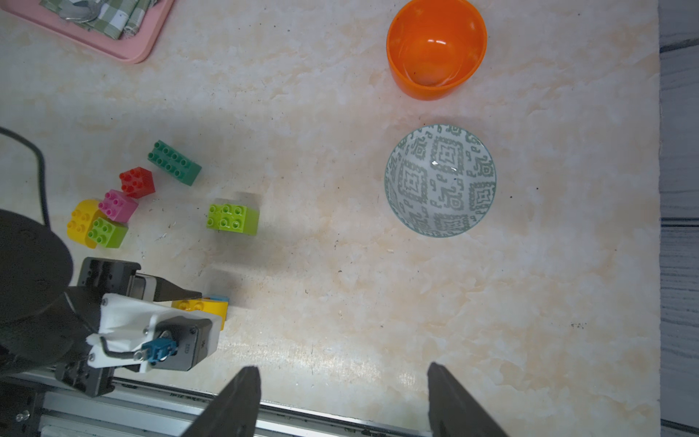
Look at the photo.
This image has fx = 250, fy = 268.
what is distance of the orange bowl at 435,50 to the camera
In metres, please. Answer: 0.305 metres
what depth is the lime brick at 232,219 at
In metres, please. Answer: 0.308 metres
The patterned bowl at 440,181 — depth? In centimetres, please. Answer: 29.8 centimetres
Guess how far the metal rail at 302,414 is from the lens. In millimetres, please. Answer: 314 millimetres
